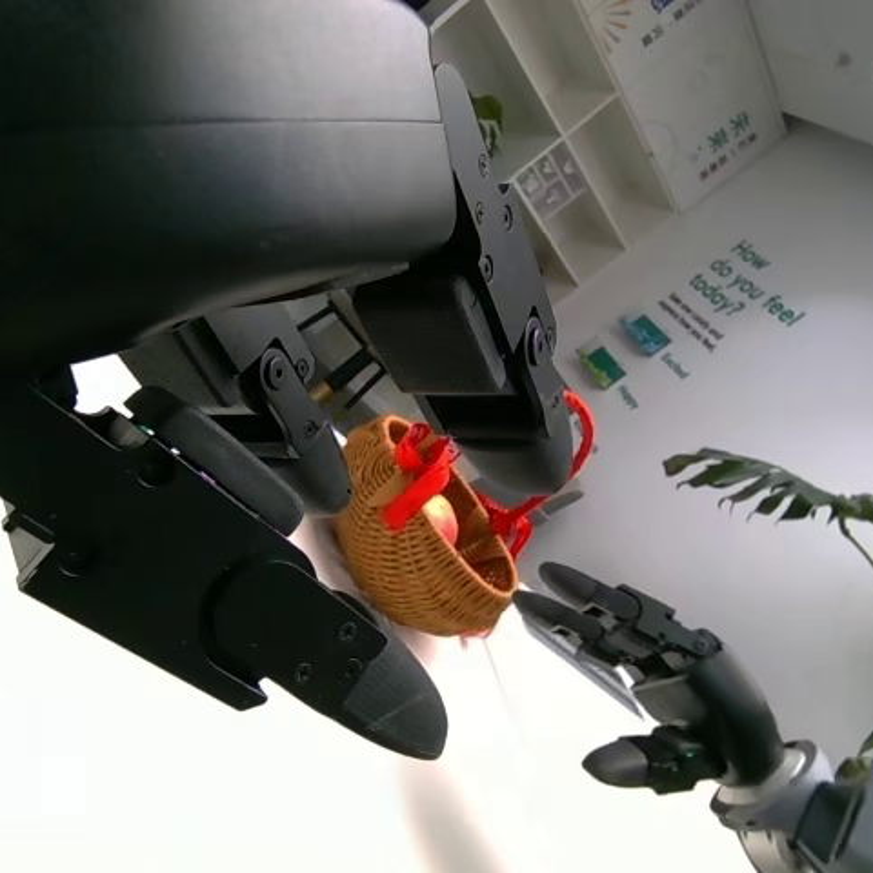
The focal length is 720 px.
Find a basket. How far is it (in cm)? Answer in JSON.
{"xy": [426, 548], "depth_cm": 51.3}
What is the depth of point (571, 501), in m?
3.208
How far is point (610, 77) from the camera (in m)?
3.484
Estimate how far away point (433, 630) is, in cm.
54.0
